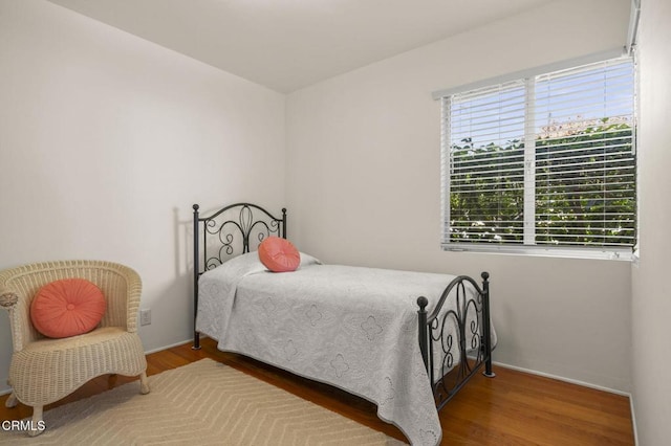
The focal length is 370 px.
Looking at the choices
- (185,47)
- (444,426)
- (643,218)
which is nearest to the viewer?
(643,218)

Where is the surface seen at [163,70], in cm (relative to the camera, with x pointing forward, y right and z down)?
(306, -141, -125)

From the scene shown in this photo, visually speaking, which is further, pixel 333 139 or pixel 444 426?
pixel 333 139

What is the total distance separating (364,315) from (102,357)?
1.43 m

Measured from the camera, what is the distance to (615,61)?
7.44 feet

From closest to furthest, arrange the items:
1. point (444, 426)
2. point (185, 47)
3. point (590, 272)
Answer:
point (444, 426) < point (590, 272) < point (185, 47)

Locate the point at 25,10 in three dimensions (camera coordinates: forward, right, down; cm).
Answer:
(235, -195, -133)

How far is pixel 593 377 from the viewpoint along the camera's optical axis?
2.31 metres

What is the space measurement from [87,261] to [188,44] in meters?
1.82

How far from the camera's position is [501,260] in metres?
2.63

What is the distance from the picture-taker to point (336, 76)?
3641mm

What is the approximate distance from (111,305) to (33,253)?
57 centimetres

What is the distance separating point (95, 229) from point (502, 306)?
2.93 m

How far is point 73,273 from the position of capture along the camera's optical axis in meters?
2.44

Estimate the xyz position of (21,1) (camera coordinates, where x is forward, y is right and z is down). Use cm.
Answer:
(234, -196, -138)

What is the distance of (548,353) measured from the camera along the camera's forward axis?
8.09 ft

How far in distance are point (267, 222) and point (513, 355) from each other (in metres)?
2.51

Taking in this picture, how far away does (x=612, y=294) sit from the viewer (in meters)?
2.24

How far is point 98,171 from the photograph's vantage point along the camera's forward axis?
2.67 m

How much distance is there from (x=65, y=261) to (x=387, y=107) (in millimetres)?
2657

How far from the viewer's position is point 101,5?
2.48 m

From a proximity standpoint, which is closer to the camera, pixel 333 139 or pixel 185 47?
pixel 185 47

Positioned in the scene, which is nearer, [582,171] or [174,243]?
[582,171]
